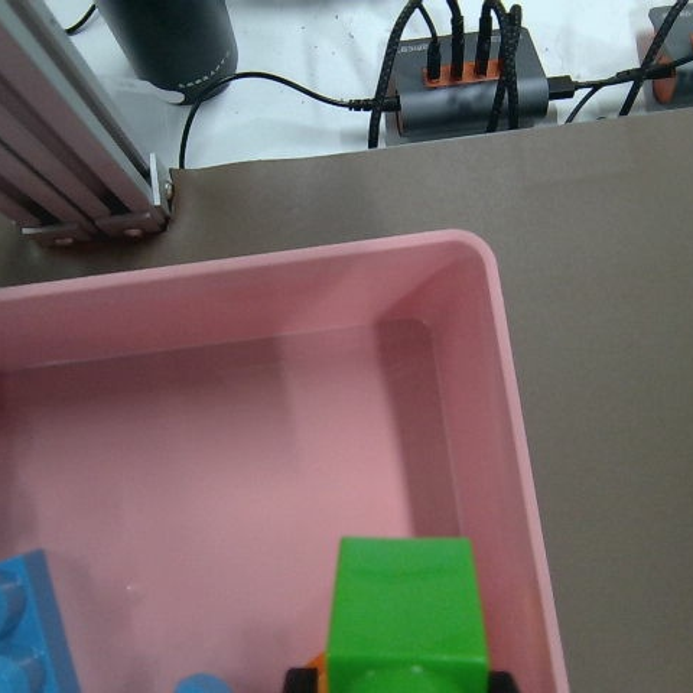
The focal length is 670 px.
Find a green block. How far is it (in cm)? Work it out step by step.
Pixel: (403, 614)
Edge pixels: (331, 615), (482, 615)
Apparent span = 482 - 331 = 151 px
Real span: about 3.4 cm
Distance = focal length * real span / apparent span = 670 * 3.4 / 151 = 15.1 cm
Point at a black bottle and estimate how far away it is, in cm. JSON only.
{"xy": [171, 35], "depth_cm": 39.4}
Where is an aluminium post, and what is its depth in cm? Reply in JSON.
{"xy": [41, 130], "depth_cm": 23.1}
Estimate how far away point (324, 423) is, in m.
0.317
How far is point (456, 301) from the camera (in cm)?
26.4
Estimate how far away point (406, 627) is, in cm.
14.7
